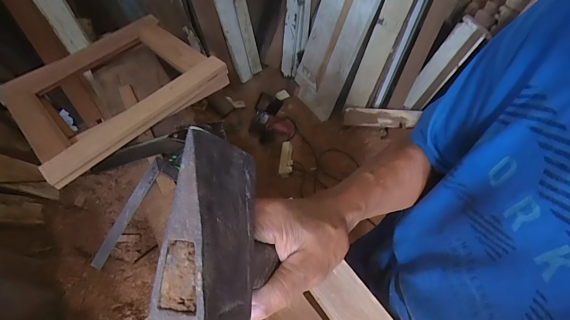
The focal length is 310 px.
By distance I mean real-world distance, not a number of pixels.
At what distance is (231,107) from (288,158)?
1.438ft

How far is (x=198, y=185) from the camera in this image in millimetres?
160

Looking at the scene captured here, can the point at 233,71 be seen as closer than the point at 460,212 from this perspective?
No

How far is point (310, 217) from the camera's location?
0.253 m

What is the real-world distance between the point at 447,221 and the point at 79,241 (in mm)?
1335

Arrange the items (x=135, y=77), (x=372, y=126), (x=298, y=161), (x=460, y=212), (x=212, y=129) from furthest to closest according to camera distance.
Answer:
1. (x=372, y=126)
2. (x=298, y=161)
3. (x=135, y=77)
4. (x=212, y=129)
5. (x=460, y=212)

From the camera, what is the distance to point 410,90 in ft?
5.652

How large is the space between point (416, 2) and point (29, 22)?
1.653m

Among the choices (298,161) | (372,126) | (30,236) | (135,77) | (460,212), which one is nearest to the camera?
(460,212)

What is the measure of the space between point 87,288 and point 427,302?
3.733 feet

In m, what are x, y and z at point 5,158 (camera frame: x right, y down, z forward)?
(-1.083, -0.004, 1.204)

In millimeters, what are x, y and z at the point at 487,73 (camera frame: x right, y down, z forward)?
(186, -79, 285)

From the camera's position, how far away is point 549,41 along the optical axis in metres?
0.215

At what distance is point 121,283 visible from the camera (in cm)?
111.0

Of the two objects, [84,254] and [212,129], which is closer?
[212,129]

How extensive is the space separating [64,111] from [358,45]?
1.554 meters

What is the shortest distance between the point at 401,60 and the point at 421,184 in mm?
1524

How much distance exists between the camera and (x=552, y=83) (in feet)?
0.699

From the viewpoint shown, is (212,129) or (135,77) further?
(135,77)

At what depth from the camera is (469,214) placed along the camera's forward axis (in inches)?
11.64

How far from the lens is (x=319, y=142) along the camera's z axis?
162.9 cm

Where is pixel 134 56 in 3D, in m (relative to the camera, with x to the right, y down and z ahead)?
(-0.441, -0.304, 0.910)

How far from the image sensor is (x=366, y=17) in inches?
63.46
